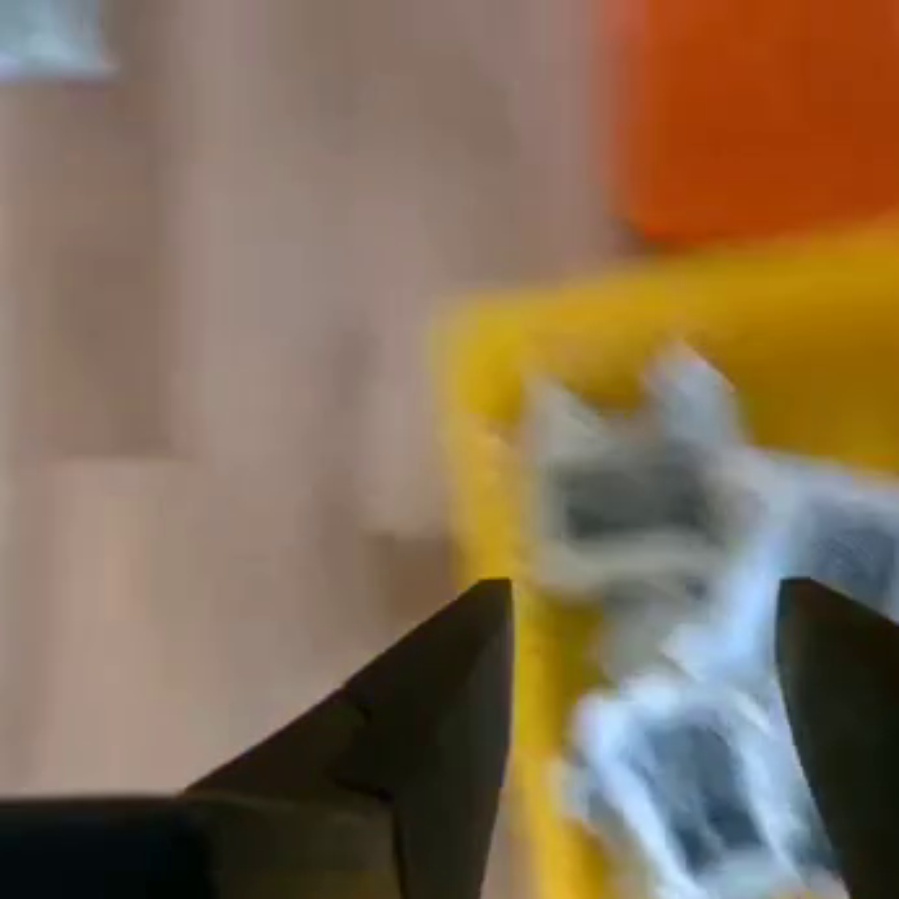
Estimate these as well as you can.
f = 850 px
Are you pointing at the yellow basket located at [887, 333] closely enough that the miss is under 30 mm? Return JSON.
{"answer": false}
